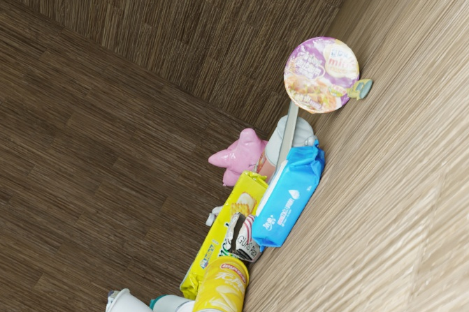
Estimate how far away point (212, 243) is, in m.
1.089
